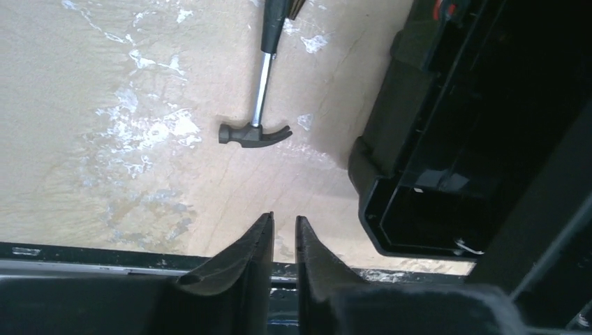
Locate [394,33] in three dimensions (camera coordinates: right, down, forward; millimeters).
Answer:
(84, -122, 266)

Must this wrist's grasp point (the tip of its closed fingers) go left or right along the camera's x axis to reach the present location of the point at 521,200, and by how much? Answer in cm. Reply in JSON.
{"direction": "right", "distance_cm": 11.8}

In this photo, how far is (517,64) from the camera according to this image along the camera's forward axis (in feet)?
0.903

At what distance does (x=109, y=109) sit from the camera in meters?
0.246

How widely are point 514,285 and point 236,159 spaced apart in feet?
0.759

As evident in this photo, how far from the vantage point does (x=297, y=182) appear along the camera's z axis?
317 millimetres

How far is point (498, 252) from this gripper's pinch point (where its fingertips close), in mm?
113

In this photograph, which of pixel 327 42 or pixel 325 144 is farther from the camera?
pixel 325 144

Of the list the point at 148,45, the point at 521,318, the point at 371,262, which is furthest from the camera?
the point at 371,262

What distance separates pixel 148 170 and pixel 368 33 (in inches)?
9.21

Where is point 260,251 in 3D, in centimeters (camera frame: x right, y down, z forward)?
(-1.3, 2.6, 9.5)

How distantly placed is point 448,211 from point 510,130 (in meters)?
0.096

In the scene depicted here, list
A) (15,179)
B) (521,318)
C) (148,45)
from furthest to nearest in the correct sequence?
1. (15,179)
2. (148,45)
3. (521,318)

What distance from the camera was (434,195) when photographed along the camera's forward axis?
0.309 metres

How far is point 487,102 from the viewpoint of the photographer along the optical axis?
0.954 feet

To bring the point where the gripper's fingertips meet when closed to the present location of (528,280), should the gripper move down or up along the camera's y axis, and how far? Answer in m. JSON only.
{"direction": "down", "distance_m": 0.028}

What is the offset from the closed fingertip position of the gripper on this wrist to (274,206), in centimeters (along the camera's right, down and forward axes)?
(-2.1, 1.5, 17.6)

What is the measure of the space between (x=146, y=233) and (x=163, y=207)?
0.037 m

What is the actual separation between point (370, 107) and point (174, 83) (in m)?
0.180

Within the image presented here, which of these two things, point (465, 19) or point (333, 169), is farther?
point (333, 169)

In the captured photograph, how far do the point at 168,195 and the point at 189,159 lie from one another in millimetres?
45

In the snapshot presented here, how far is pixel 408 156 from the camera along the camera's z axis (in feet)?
0.656

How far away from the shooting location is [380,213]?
8.74 inches

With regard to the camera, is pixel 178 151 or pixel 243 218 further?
pixel 243 218

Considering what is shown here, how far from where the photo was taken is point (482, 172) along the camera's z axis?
30.3 cm

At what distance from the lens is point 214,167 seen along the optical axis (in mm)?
289

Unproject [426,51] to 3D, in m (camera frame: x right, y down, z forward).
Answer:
(0.073, -0.069, 0.173)
